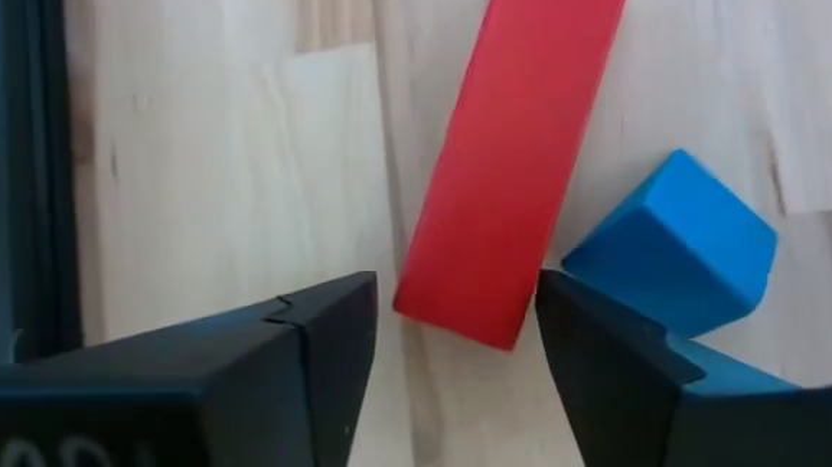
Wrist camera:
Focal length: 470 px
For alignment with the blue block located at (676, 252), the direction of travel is right.
